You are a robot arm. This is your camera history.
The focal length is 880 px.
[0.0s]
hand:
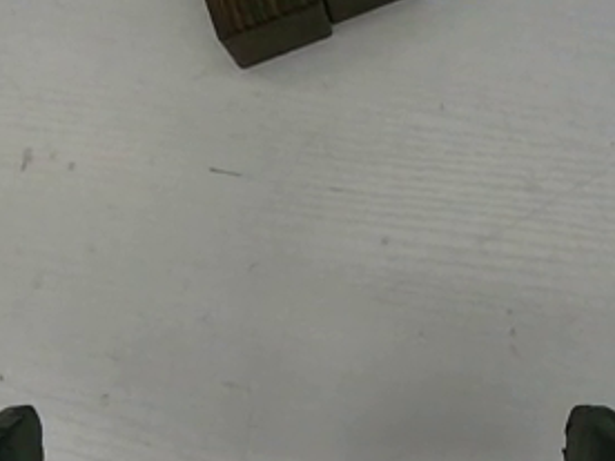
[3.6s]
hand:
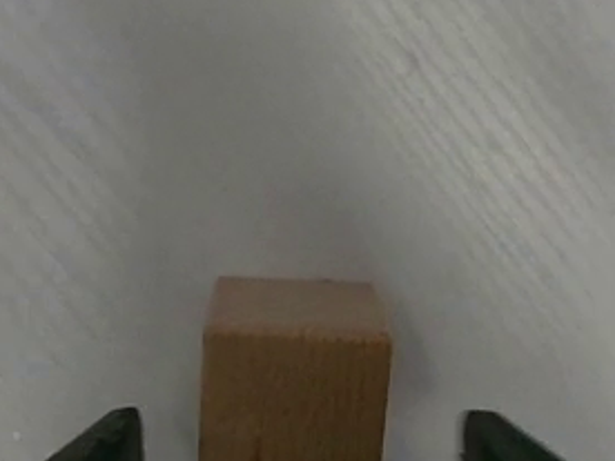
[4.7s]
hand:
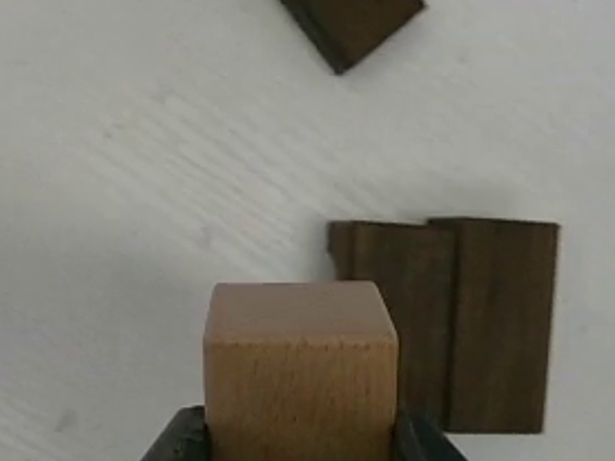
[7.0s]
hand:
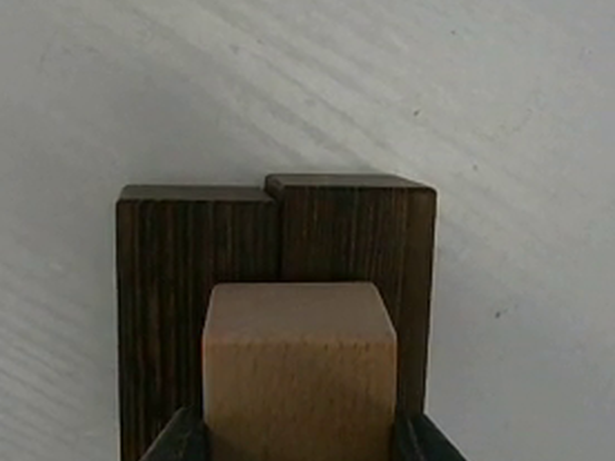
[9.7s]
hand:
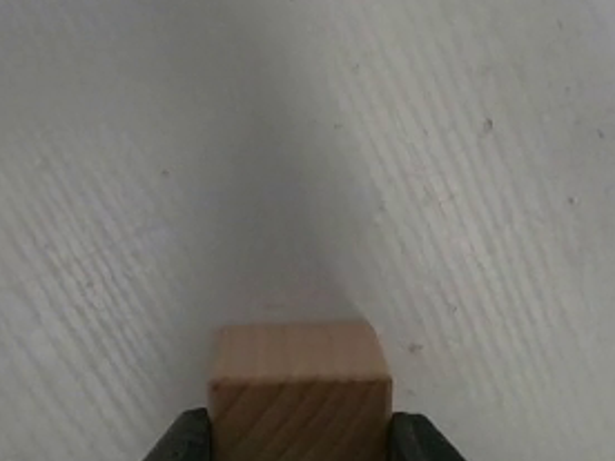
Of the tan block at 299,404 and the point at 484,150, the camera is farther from the point at 484,150.
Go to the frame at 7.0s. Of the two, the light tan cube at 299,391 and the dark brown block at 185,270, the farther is the dark brown block.
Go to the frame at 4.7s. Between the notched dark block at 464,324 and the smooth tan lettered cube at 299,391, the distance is 0.111 meters.
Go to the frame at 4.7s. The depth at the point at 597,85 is 0.274 meters.
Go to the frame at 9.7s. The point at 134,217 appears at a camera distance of 0.169 meters.
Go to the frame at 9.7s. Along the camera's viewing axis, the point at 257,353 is 0.149 meters out.
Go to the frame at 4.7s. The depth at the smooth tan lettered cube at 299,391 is 0.131 meters.
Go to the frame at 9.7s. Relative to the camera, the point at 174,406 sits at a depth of 0.175 meters.
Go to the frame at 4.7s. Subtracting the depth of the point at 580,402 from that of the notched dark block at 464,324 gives -0.039 meters.
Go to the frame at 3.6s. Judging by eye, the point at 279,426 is 0.135 meters from the camera.
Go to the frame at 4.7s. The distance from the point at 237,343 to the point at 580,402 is 0.177 meters.
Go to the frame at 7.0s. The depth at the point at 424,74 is 0.191 meters.
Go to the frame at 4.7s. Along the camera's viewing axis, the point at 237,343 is 0.129 meters out.
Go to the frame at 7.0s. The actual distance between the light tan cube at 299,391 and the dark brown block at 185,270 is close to 0.039 meters.
